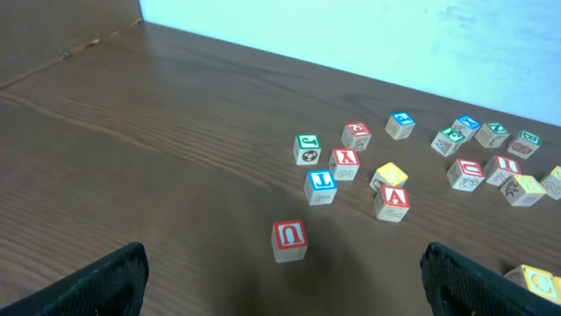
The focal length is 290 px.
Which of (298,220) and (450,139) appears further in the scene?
(450,139)

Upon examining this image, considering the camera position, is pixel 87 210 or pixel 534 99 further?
pixel 534 99

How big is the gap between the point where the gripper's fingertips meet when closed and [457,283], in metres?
0.052

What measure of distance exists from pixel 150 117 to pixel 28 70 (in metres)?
0.244

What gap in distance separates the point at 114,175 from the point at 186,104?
0.543ft

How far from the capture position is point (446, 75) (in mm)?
541

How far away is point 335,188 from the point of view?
332 mm

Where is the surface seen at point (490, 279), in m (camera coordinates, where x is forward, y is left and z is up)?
(0.068, -0.050, -0.029)

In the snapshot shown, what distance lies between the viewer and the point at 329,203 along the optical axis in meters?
0.353

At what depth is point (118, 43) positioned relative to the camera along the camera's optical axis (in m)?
0.579

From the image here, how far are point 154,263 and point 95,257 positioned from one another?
2.27 inches

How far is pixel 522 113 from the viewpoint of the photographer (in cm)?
54.3

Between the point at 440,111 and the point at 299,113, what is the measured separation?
0.883 feet

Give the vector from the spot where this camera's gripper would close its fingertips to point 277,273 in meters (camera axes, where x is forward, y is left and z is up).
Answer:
(0.190, 0.004, -0.082)

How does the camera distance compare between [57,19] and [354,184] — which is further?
[57,19]

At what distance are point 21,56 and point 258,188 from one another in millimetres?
452

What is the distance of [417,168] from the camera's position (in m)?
0.415

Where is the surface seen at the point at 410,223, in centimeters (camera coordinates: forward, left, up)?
(34.5, -15.6, -7.9)

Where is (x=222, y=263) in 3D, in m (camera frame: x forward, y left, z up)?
(0.287, 0.061, -0.106)

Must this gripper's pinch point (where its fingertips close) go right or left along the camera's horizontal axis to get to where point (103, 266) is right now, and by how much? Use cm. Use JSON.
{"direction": "left", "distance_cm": 4.6}

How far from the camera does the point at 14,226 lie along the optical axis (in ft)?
0.951

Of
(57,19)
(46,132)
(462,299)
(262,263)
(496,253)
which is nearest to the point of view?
(462,299)

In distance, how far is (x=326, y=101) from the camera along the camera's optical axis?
1.669ft

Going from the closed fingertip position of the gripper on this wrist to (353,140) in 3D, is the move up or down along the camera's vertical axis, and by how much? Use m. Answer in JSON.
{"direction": "up", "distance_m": 0.058}

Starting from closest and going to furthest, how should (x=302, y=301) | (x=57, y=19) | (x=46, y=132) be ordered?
(x=302, y=301)
(x=46, y=132)
(x=57, y=19)

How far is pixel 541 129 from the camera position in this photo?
1.703 feet

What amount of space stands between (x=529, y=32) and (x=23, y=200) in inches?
29.45
